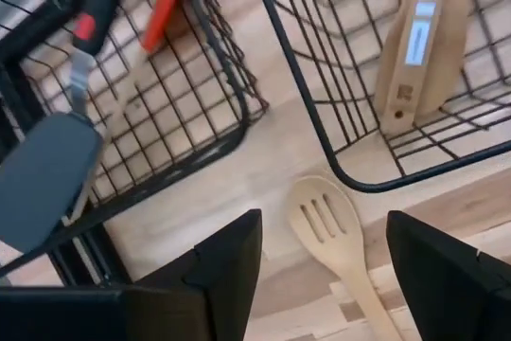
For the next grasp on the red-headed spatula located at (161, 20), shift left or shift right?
left
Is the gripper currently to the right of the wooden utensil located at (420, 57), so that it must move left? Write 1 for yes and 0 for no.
0
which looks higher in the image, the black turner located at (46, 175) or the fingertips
the black turner located at (46, 175)
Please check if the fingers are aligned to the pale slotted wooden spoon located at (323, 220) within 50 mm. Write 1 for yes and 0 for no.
0
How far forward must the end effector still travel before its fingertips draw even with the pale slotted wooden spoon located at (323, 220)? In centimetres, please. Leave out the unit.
16.5
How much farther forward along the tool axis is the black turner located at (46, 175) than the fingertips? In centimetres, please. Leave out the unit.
15.3
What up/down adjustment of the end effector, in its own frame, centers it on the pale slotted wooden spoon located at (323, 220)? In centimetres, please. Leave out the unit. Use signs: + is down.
+8.8
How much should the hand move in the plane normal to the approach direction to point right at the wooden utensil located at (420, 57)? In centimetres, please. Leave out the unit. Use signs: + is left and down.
(-8.4, -5.9)
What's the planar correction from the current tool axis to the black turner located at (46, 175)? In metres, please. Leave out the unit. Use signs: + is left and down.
(+0.229, +0.038)
